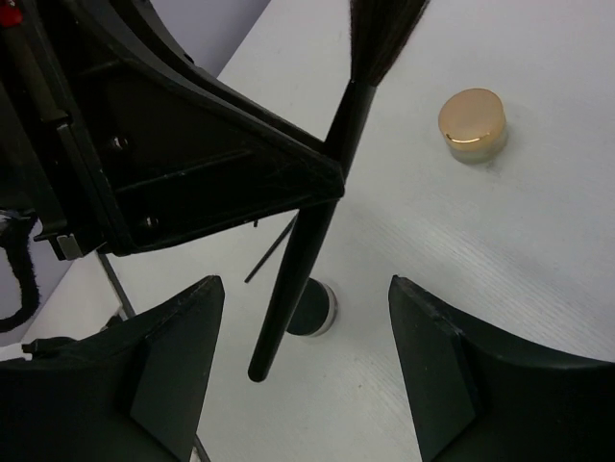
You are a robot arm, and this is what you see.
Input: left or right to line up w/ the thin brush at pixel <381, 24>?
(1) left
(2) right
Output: (2)
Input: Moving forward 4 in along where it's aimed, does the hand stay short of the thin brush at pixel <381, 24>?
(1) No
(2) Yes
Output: (1)
